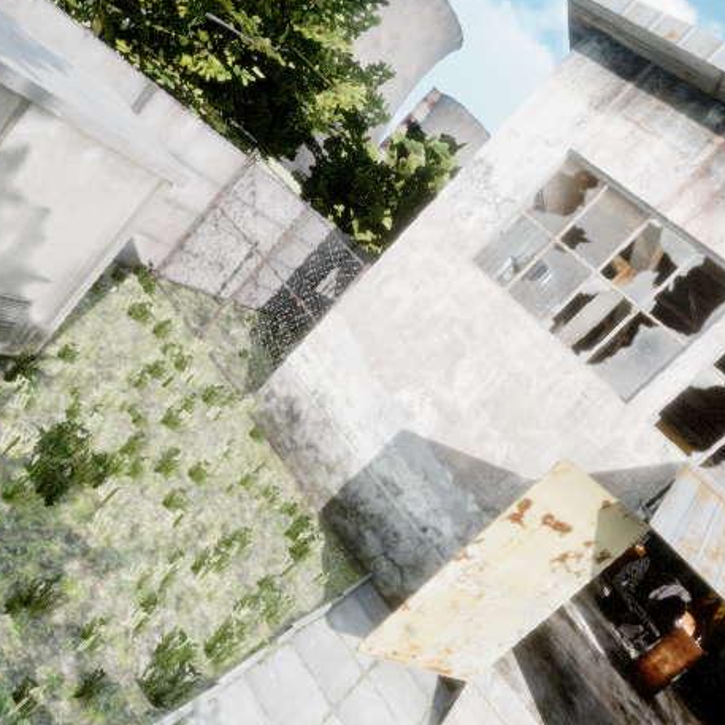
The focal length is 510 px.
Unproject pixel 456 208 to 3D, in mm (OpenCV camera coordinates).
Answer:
(1793, -2932, 9459)

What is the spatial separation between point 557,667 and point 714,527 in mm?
6653

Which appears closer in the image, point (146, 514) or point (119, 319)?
point (146, 514)

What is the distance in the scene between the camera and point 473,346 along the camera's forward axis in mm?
9047

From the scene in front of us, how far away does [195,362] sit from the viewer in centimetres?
1094

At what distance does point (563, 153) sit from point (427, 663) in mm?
8681

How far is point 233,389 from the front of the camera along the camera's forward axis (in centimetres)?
1127

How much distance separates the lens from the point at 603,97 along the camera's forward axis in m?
8.57

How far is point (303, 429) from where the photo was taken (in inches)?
404

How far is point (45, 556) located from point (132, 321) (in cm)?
581

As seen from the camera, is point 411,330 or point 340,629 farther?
point 411,330

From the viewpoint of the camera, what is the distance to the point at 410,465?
930 cm

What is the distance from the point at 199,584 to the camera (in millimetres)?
6451

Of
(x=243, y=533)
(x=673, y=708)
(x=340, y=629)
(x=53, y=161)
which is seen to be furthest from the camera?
(x=673, y=708)

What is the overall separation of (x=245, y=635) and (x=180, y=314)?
6.82 metres

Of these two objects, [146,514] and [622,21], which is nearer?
[146,514]

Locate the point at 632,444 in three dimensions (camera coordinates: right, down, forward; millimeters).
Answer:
(4261, 1288, 7865)

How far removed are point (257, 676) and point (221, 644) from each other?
2.43 ft

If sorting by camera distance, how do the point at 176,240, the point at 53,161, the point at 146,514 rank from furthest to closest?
the point at 176,240 → the point at 146,514 → the point at 53,161

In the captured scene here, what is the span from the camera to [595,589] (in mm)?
19600

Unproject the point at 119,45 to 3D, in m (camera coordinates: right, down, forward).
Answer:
(-4.60, -6.05, 9.65)

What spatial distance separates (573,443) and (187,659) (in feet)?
20.3

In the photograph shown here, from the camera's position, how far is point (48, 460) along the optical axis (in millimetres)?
5910
